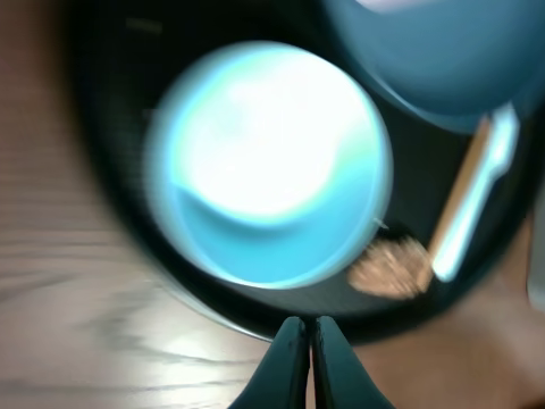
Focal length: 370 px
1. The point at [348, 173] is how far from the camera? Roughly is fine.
0.22 m
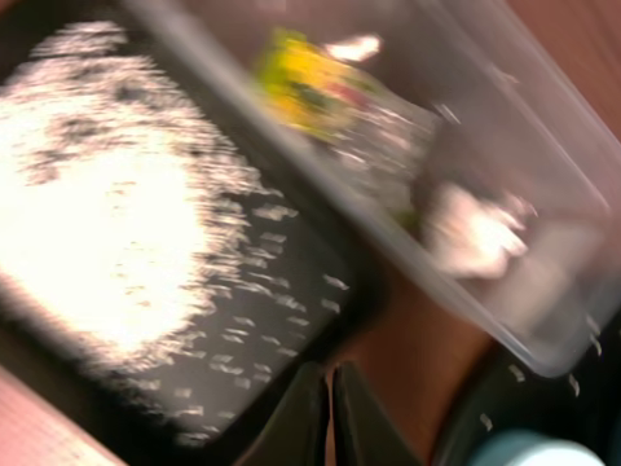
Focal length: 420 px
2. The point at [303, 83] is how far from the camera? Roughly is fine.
0.29 m
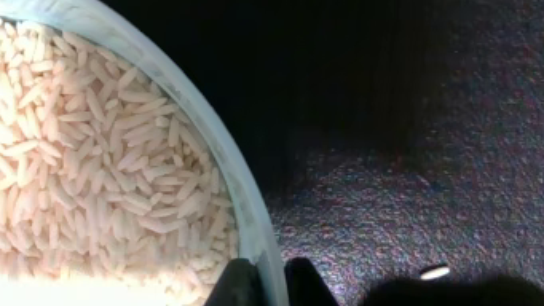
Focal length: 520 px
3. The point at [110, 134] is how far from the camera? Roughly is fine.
0.10 m
